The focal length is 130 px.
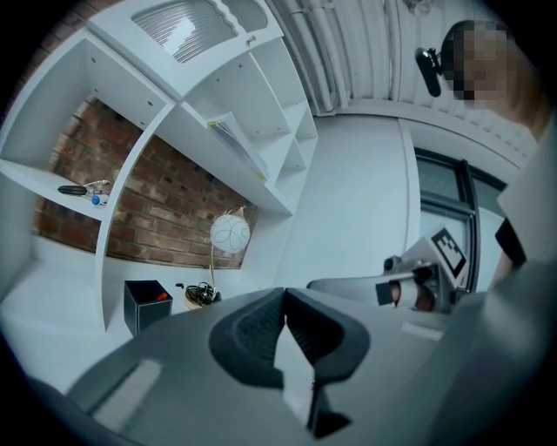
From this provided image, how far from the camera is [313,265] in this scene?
2.877 feet

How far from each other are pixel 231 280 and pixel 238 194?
495 millimetres

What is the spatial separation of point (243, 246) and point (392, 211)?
101.7 cm

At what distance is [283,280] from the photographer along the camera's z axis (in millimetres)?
913

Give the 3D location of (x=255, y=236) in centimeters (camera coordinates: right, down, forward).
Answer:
(-17.3, 9.0, 83.0)

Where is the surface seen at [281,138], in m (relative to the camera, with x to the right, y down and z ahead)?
(-0.005, -0.407, 0.571)

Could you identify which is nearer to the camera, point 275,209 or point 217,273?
point 217,273

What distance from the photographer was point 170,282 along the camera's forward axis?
403mm

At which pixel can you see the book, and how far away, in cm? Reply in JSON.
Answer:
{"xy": [237, 144], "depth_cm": 29.1}

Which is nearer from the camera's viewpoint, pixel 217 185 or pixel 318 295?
pixel 318 295

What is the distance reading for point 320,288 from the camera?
11.0cm

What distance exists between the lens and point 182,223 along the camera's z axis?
0.499 meters

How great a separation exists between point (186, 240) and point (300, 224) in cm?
75.7

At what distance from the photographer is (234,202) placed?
737 mm

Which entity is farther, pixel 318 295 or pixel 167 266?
pixel 167 266

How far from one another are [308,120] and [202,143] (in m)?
0.735

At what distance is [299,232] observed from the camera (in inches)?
38.85

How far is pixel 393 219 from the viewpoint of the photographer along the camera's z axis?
78.0 centimetres
